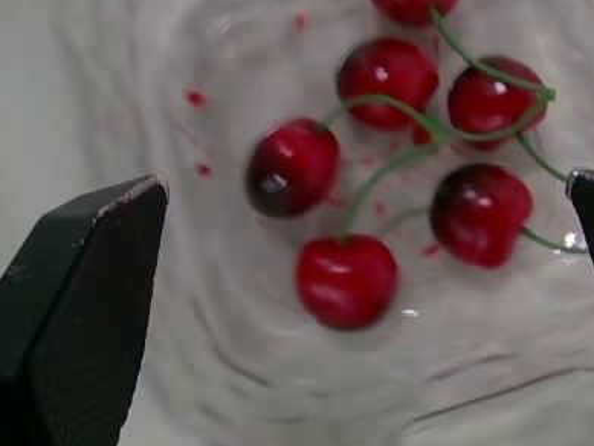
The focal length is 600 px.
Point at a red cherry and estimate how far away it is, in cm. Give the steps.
Position in the image: (344, 280)
Endpoints: (297, 282), (397, 282)
Size in pixels = 397 - 297 = 100 px
Physical size ≈ 3.1 cm
Distance from the camera = focal length · physical size / size in pixels = 600 · 3.1 / 100 = 18.6 cm
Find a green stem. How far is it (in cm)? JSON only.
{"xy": [548, 93], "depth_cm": 18.2}
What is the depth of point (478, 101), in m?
0.184
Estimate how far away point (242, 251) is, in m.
0.195
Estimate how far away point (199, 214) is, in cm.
19.5
